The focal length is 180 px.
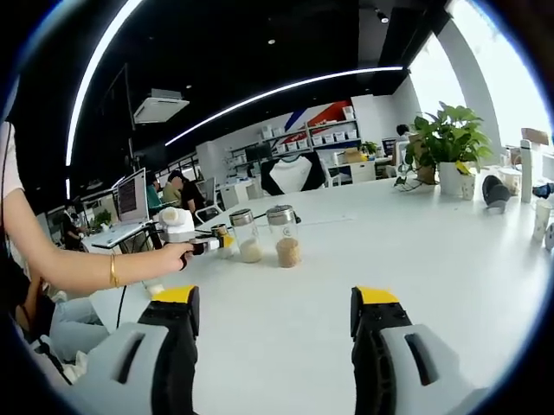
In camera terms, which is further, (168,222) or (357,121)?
(357,121)

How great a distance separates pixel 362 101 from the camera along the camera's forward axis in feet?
12.71

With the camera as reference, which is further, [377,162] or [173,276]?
[377,162]

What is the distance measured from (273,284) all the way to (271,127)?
5.37 m

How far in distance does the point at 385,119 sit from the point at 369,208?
4700mm

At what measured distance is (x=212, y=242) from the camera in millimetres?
385

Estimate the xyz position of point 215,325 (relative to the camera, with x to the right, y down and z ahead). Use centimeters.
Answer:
(-9.2, 18.7, 23.2)

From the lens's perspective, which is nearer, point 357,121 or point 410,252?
point 410,252

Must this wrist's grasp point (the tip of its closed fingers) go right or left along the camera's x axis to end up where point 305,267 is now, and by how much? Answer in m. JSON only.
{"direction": "right", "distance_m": 0.052}

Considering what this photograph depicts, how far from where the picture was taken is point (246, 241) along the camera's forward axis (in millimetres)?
407

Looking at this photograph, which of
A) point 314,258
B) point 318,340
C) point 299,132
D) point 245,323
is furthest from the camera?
point 299,132

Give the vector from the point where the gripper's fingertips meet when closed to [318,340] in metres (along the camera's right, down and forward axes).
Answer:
(0.043, 0.110, 0.049)

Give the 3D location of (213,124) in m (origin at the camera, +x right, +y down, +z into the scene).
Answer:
(-1.861, -2.494, 4.946)

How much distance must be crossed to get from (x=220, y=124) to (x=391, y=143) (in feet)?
15.52

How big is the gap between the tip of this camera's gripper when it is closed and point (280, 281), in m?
0.21

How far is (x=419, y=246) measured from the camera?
0.28 meters

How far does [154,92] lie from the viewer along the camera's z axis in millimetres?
1967

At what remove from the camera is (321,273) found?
316 mm

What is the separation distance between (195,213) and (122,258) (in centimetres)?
189.8

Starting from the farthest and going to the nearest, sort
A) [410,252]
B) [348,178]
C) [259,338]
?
[348,178] > [410,252] > [259,338]

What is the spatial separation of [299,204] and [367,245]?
514 mm

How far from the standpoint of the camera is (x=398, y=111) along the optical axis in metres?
3.49

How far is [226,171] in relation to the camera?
5.68 metres

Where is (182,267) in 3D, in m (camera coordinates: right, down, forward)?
(-0.197, 0.131, 0.340)

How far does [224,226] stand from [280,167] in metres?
0.95

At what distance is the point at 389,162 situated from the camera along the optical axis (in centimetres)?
239.1

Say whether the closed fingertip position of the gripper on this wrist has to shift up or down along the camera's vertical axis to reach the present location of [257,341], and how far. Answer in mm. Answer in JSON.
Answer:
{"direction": "down", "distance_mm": 124}
